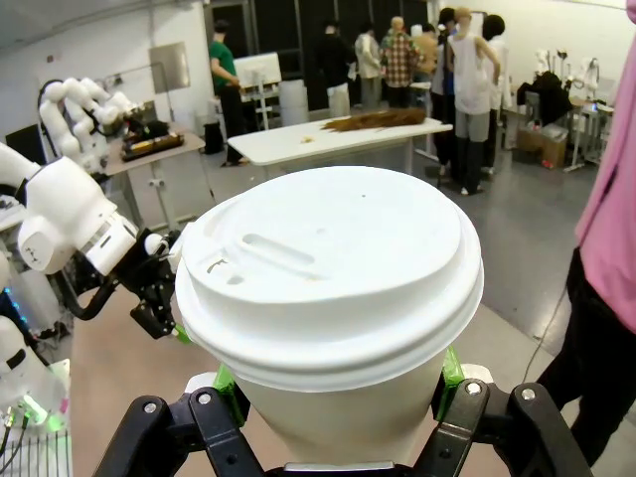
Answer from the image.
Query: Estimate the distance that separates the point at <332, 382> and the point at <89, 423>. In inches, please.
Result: They're about 24.9 in apart.
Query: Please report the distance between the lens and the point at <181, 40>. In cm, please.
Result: Maybe 506.3 cm.
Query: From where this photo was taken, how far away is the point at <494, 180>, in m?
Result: I'd say 3.366 m.
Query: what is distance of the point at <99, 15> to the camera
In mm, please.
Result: About 4076 mm from the camera.
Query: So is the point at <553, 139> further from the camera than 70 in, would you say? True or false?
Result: True.
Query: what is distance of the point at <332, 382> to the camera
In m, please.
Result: 0.069 m from the camera.
